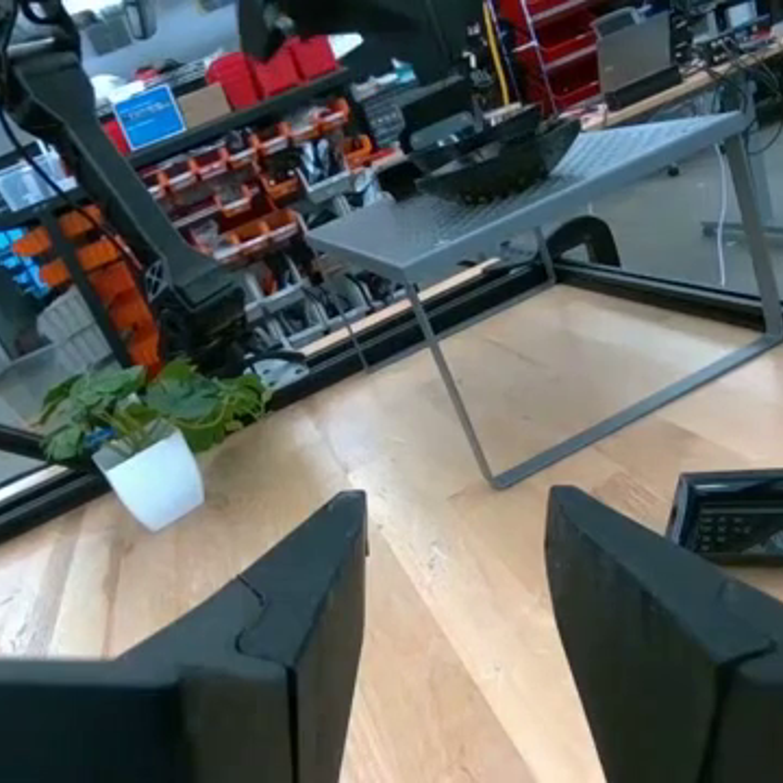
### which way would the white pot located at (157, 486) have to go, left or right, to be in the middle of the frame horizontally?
right

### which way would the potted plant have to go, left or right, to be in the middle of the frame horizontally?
right

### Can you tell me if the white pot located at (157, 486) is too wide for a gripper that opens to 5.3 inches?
no

